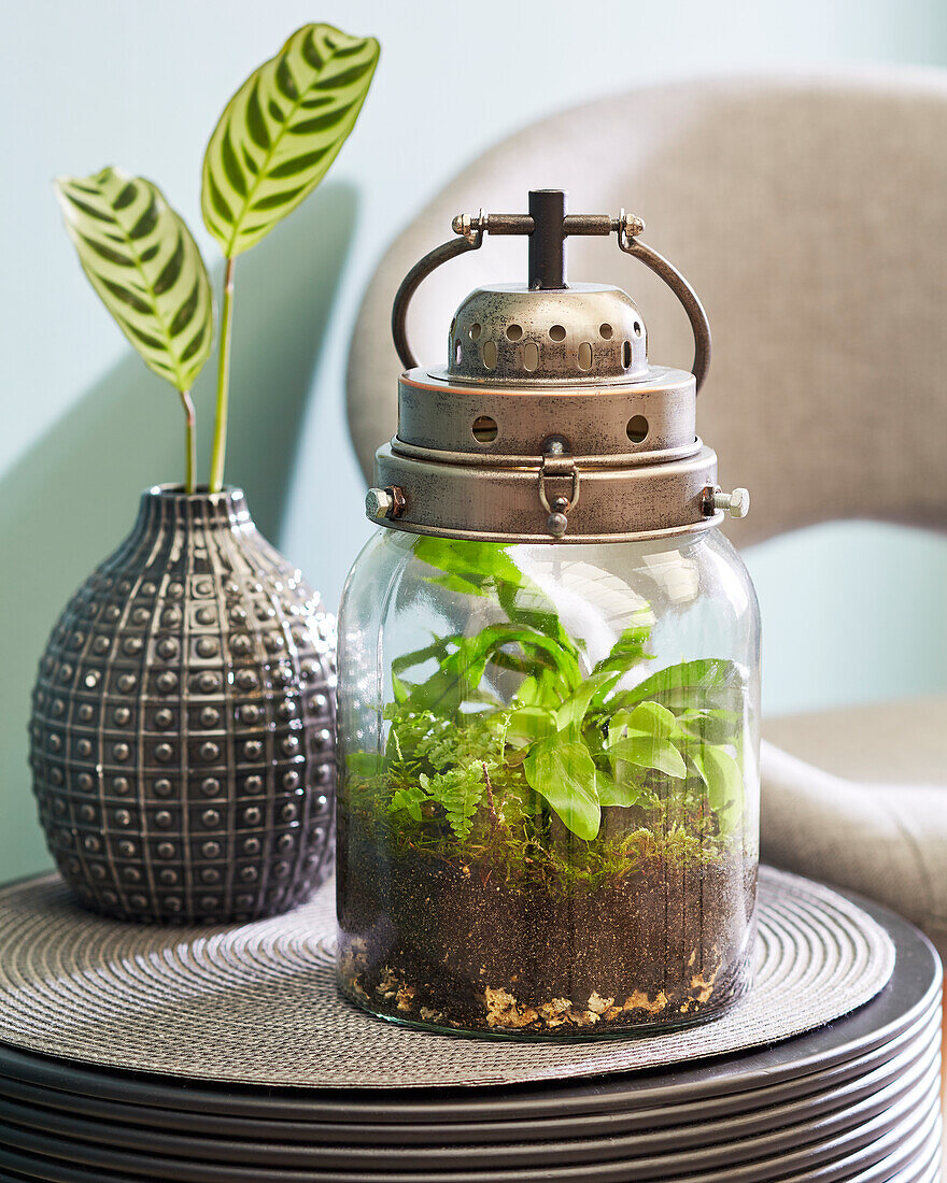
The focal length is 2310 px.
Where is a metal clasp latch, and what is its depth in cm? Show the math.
Pixel: (555, 473)
Endpoints: (556, 439), (559, 537)
Span in the image = √((559 − 556)² + (537 − 439)²) = 98 px
Real span ≈ 3.1 cm
Distance = focal length × real span / span in the image = 2310 × 3.1 / 98 = 73.1 cm
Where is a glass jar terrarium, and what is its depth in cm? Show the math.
Pixel: (551, 675)
Endpoints: (539, 1037), (551, 190)
Span in the image = √((551 − 539)² + (1037 − 190)²) = 847 px
Real span ≈ 27.6 cm
Distance = focal length × real span / span in the image = 2310 × 27.6 / 847 = 75.3 cm
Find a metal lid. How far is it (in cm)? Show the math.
Pixel: (547, 402)
Endpoints: (529, 197), (565, 541)
Span in the image = √((565 − 529)² + (541 − 197)²) = 346 px
Real span ≈ 11.2 cm
Distance = focal length × real span / span in the image = 2310 × 11.2 / 346 = 74.8 cm
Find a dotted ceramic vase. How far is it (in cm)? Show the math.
Pixel: (187, 721)
Endpoints: (184, 920), (198, 494)
Span in the image = √((198 − 184)² + (920 − 494)²) = 426 px
Real span ≈ 15.9 cm
Distance = focal length × real span / span in the image = 2310 × 15.9 / 426 = 86.2 cm
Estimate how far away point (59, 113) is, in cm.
98.7
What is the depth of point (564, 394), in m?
0.735
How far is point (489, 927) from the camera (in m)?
0.749
